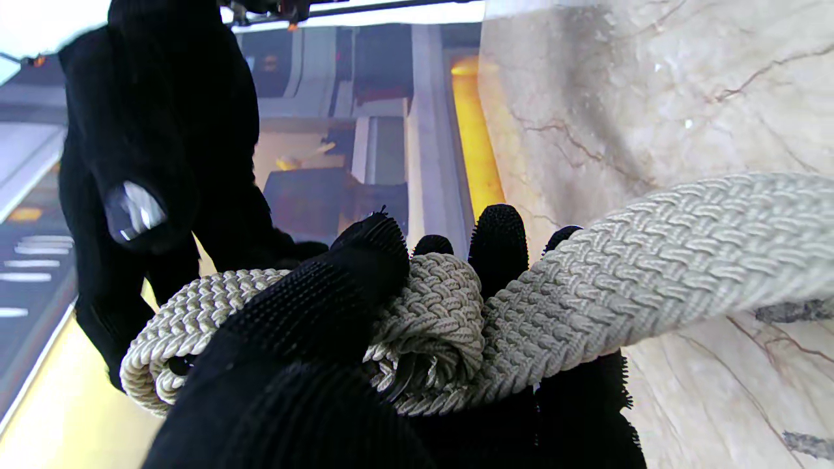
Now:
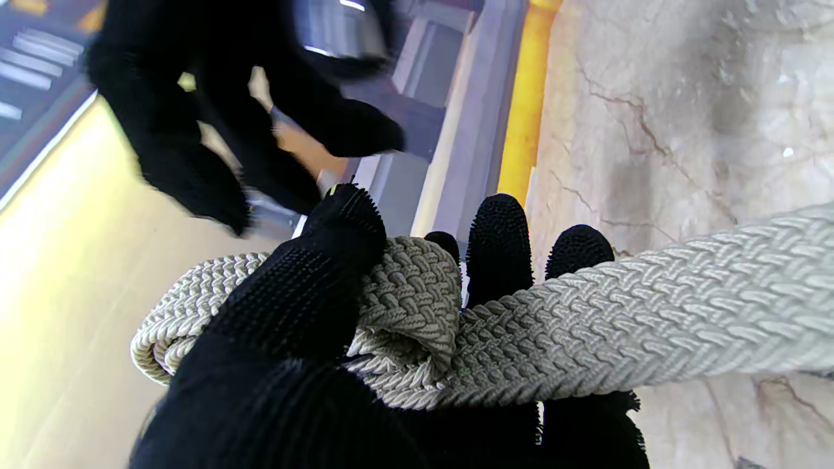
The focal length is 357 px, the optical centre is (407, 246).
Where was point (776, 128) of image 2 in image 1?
[671, 108]
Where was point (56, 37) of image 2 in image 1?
[50, 237]
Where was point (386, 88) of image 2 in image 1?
[349, 182]
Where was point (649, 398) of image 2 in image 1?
[683, 398]
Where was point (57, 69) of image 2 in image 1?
[54, 262]
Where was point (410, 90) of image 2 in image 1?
[371, 178]
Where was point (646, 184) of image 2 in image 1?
[595, 190]
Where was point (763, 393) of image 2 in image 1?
[773, 354]
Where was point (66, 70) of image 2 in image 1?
[62, 260]
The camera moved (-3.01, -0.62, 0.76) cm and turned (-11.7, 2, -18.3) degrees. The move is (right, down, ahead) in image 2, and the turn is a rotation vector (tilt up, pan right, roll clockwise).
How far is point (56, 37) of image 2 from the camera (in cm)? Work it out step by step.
Match in image 1: (50, 237)
Lens distortion: too large to triangulate
Depth by eye ≈ 48.9 cm
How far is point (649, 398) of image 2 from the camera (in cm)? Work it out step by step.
Match in image 1: (683, 398)
Lens distortion: small
With the camera's turn undone = (683, 398) rotated by (11.7, -2, 18.3) degrees = (599, 384)
Shift in x = 599 − 649 = -50 px
Pixels from centre = 599 − 407 = 192 px
Depth = (focal length × move right − pixels from centre × move ahead) / shift = (357 × (-3.01) − 192 × 0.76) / (-50) = (-1074.57 − 145.92) / (-50) = -1220.49 / (-50) = 24.4 cm
